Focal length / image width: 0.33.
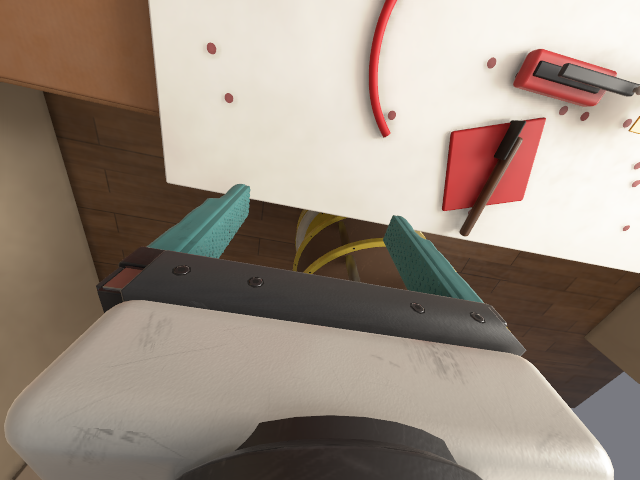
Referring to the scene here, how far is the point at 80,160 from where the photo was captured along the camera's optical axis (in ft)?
3.797

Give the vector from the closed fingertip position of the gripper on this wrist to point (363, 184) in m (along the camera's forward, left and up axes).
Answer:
(0.328, -0.095, 0.102)

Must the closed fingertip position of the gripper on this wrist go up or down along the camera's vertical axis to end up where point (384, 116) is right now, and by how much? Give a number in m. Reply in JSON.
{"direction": "up", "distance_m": 0.218}

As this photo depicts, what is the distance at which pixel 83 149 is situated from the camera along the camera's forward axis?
1134 millimetres

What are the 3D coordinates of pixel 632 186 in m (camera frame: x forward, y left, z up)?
(0.524, -0.699, 0.120)

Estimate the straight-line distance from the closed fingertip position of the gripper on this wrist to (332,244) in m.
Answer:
0.721

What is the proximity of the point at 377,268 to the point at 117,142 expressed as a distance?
1.339 meters

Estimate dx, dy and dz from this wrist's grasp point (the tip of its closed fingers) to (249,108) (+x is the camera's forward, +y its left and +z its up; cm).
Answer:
(25.5, 13.3, 22.7)

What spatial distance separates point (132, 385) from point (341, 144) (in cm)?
49.1

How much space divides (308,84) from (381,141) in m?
0.174

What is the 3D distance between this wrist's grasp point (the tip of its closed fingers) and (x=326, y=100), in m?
0.348

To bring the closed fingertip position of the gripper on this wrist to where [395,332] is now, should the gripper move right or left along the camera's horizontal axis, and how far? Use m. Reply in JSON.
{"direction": "right", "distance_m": 0.020}

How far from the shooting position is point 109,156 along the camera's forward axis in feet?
3.776

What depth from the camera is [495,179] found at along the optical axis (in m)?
0.482

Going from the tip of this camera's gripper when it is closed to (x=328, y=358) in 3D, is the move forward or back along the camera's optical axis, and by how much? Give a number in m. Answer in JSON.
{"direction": "back", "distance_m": 0.134}

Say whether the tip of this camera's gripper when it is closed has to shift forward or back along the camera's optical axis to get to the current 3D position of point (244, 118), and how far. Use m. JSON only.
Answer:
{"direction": "forward", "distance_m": 0.263}

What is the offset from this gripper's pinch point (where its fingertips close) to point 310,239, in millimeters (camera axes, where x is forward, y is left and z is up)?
(708, 37, -18)

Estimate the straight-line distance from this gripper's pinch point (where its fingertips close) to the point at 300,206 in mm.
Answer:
357

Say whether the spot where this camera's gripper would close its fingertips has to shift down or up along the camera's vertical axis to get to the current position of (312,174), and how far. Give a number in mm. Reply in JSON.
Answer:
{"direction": "up", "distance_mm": 120}

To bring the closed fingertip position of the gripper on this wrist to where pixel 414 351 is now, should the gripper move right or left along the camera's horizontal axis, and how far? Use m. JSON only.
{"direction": "right", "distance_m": 0.023}
